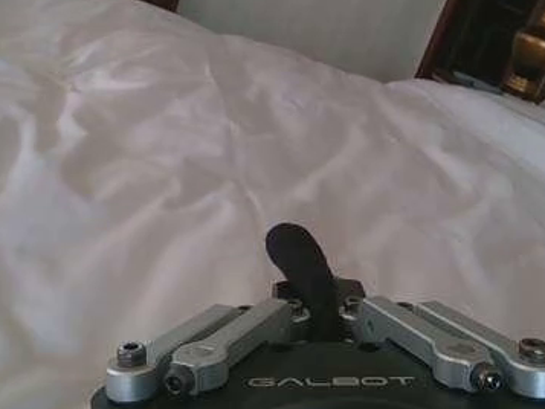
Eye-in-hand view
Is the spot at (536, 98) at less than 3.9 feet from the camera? Nope.
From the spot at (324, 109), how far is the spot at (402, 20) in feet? Approximately 9.0 feet.
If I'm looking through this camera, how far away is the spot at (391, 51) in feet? Approximately 11.7 feet.
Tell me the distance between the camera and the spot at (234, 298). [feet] Approximately 1.4 feet.
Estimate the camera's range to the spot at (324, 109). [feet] Approximately 3.2 feet.
